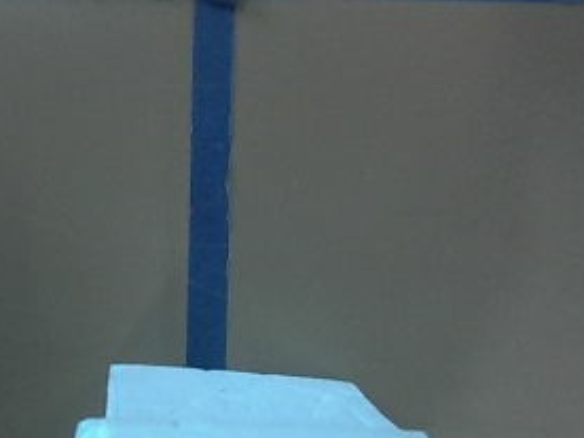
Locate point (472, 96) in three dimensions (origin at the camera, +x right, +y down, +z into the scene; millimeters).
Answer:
(43, -29, 245)

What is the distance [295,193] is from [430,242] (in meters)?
0.036

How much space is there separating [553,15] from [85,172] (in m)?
0.117

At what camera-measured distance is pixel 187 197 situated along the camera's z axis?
238mm

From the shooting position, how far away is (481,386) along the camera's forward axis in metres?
0.257

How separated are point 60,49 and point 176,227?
0.050m

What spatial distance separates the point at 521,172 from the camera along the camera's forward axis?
0.250m

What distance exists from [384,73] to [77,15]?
2.89 inches

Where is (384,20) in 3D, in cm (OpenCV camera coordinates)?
(2.1, -4.7, 23.9)

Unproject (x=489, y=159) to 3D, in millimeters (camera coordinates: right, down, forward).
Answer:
(48, -14, 248)

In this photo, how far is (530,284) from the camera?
0.255 metres

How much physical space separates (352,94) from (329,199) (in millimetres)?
26

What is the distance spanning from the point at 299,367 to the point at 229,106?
0.067m

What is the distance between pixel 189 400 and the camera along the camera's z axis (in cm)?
21.4

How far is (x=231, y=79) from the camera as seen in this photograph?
235 millimetres

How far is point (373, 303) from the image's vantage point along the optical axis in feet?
0.817

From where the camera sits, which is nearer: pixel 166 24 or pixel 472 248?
pixel 166 24

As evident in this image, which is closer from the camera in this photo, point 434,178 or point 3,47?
point 3,47

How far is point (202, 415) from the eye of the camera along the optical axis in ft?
0.685

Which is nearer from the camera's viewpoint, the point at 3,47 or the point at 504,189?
the point at 3,47

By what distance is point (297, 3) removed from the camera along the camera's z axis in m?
0.235
